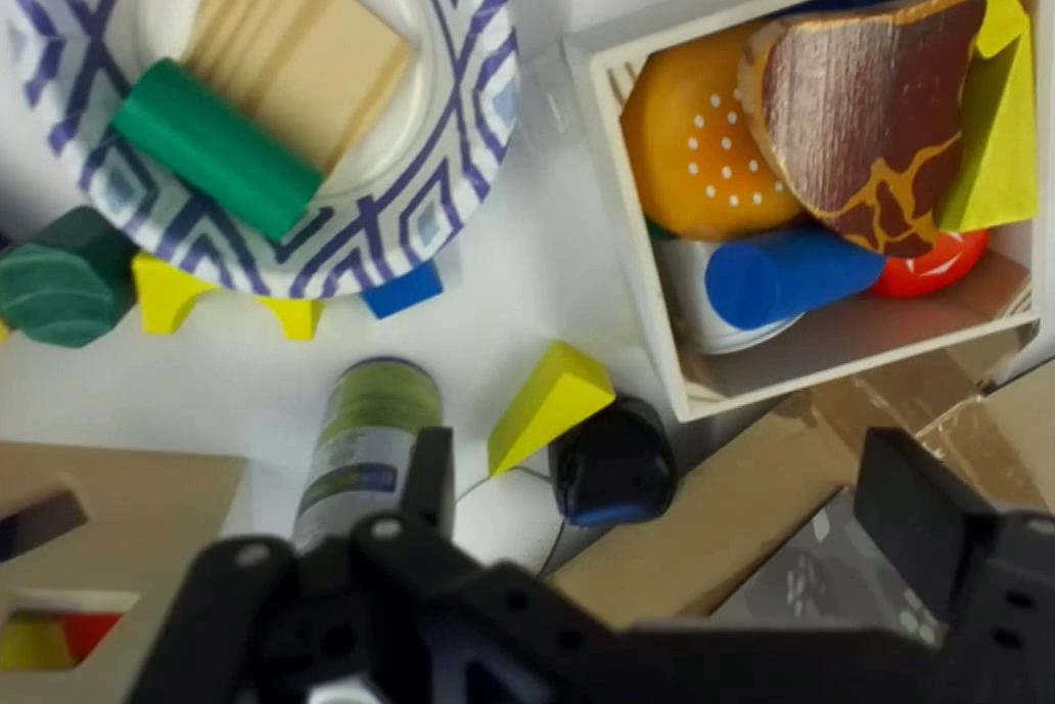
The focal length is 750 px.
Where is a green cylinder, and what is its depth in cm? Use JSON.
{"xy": [217, 149], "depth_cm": 24.1}
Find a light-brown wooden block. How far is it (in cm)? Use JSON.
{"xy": [312, 73], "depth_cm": 25.5}
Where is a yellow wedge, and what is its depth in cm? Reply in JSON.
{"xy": [553, 404], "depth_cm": 29.2}
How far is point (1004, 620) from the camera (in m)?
0.088
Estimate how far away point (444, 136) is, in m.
0.261
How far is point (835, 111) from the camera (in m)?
0.216
